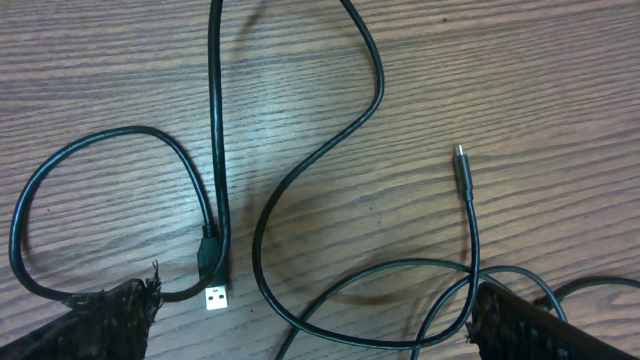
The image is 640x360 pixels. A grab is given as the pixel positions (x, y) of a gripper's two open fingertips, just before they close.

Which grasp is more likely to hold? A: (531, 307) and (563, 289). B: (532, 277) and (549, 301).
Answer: A

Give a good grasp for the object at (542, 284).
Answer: [[522, 300], [546, 265]]

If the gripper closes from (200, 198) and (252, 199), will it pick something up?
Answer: Yes

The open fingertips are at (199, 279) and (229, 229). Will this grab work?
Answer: No

